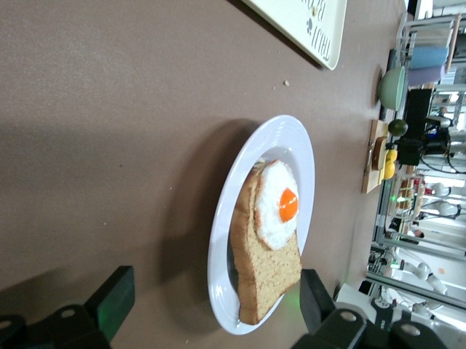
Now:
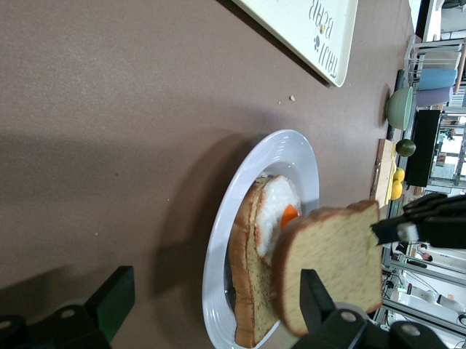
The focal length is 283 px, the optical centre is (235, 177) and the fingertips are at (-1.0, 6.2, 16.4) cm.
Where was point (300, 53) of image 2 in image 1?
[293, 37]
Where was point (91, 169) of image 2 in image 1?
[97, 161]
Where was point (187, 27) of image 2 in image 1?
[182, 17]
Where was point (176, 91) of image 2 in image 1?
[174, 81]
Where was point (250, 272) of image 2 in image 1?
[251, 254]
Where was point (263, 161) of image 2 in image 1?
[261, 147]
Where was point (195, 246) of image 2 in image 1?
[198, 233]
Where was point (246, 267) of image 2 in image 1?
[247, 250]
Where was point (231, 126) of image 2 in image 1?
[228, 113]
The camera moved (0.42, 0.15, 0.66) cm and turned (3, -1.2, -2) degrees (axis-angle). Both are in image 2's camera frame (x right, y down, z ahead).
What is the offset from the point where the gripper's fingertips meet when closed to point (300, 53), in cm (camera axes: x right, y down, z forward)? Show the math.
Same point in image 1: (293, 37)
Lens distortion: small
Without the rotation = (293, 37) rotated by (-3, 1.2, 2) degrees = (302, 57)
Parallax in y = 57 − 53 = 4 px, too small to triangulate
Depth ≈ 30.8 cm
Right of the camera = (x − centre x) × depth ÷ focal length = (300 − 235) × 30.8 ÷ 283 = 7.1 cm
Down from the camera = (y − centre y) × depth ÷ focal length = (53 − 177) × 30.8 ÷ 283 = -13.5 cm
Offset = (right, down, depth) − fingertips = (7.1, -13.5, 30.8) − (-1.0, 6.2, 16.4) = (8.1, -19.7, 14.4) cm
Would the fingertips close on that exact spot? no
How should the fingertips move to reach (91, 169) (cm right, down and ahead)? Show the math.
Same point in image 1: (97, 161)
Lens distortion: small
Without the rotation = (97, 161) rotated by (-3, 1.2, 2) degrees = (105, 171)
Parallax in x = 105 − 91 = 14 px
Pixels from centre = 105 − 235 = -130 px
Depth = (focal length × move right − pixels from centre × move ahead) ÷ parallax = (283 × 0.42 − (-130) × 0.66) ÷ 14 = (118.86 − (-85.8)) ÷ 14 = 204.66 ÷ 14 = 14.6 cm
Right of the camera = (x − centre x) × depth ÷ focal length = (91 − 235) × 14.6 ÷ 283 = -7.4 cm
Down from the camera = (y − centre y) × depth ÷ focal length = (169 − 177) × 14.6 ÷ 283 = -0.4 cm
Offset = (right, down, depth) − fingertips = (-7.4, -0.4, 14.6) − (-1.0, 6.2, 16.4) = (-6.4, -6.6, -1.8) cm
Would the fingertips close on that exact spot? no
